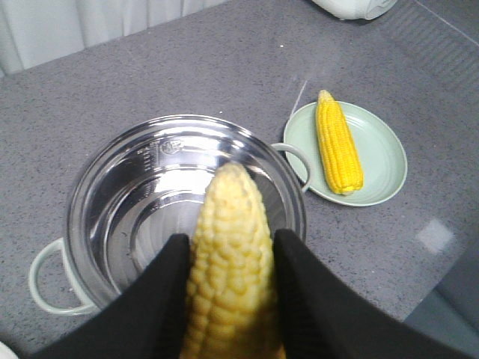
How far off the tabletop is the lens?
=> 47.1 centimetres
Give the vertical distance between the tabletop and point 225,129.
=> 12.9 centimetres
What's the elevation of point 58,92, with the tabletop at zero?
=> 0.0 centimetres
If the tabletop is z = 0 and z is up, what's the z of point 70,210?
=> 13.3 centimetres
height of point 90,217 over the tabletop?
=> 11.6 centimetres
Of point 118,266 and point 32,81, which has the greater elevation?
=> point 118,266
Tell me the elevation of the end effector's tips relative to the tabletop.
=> 35.5 centimetres
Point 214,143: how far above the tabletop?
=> 11.3 centimetres
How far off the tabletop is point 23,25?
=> 7.6 centimetres
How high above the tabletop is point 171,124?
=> 13.2 centimetres
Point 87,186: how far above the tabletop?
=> 12.9 centimetres
